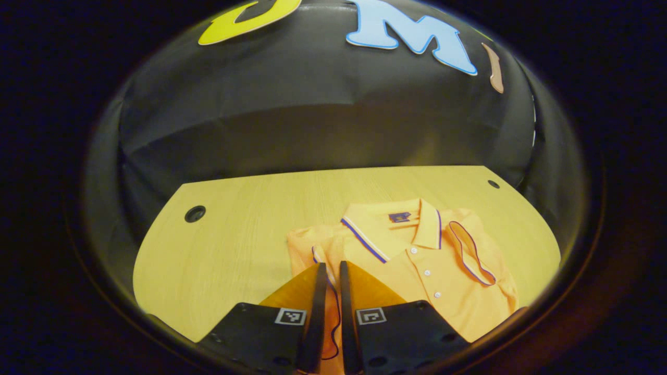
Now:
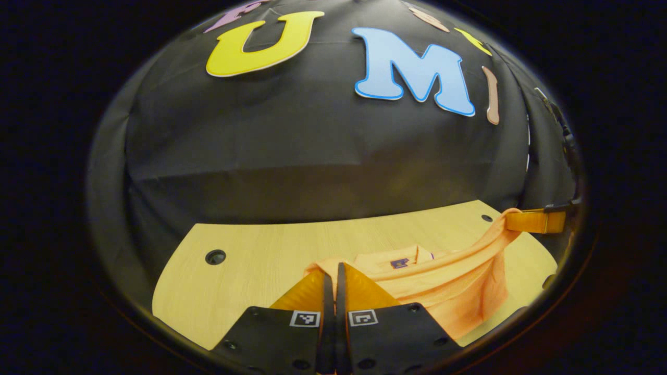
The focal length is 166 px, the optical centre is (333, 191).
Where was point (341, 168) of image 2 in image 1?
[332, 111]
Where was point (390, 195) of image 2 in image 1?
[388, 144]
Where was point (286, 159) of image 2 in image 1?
[272, 102]
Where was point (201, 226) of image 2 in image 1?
[186, 186]
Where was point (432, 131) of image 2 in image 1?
[432, 82]
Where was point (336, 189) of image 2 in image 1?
[328, 134]
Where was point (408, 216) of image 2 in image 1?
[409, 171]
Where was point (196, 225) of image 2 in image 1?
[182, 185]
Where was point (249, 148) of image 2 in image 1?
[234, 96]
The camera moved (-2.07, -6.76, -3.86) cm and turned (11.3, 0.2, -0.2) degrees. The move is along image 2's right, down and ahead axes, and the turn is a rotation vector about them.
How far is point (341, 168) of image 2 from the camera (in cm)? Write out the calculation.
Match in image 1: (332, 111)
Lens distortion: too large to triangulate
Estimated depth ≈ 39.2 cm
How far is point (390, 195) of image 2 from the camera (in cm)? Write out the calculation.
Match in image 1: (388, 144)
Lens distortion: too large to triangulate
Estimated depth ≈ 45.4 cm
